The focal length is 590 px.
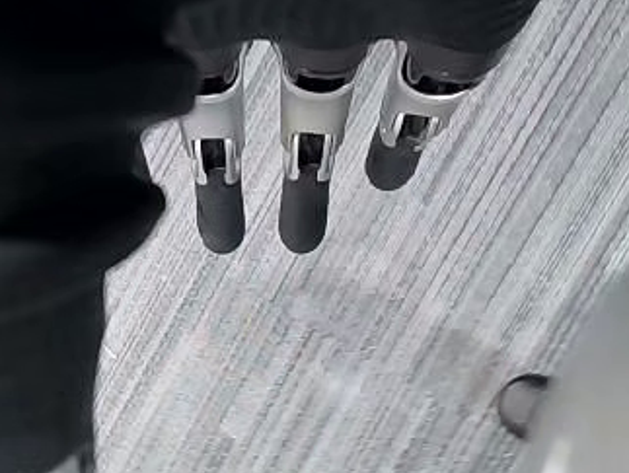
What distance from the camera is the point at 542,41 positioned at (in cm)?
57.0

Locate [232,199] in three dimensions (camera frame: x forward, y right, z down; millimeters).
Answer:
(158, -22, -10)

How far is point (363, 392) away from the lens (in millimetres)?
554

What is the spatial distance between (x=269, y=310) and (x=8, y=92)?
0.568 meters

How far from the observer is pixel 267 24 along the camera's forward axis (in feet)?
0.249

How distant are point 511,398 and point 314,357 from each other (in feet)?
0.593

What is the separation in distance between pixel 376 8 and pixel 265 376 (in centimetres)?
54.3

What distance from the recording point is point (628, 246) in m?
0.511

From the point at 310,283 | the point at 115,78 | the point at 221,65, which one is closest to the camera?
the point at 115,78

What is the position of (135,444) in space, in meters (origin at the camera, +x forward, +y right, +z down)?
(0.623, -0.198, 0.229)

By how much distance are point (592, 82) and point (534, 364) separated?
0.256 meters

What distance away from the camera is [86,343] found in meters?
0.058

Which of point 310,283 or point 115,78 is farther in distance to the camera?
point 310,283

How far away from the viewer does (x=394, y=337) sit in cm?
55.6

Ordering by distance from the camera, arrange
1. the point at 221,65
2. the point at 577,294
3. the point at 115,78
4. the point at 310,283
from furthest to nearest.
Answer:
the point at 310,283, the point at 577,294, the point at 221,65, the point at 115,78

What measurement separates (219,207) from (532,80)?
19.13 inches

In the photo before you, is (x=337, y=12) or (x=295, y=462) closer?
(x=337, y=12)

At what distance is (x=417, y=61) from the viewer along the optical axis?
4.66 inches

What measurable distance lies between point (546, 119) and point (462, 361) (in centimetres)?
23.1

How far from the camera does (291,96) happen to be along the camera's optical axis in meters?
0.126

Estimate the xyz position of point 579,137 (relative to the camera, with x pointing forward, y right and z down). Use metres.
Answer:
(0.542, 0.232, -0.087)

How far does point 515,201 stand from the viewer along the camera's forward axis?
54.8 cm

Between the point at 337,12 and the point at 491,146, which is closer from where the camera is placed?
the point at 337,12
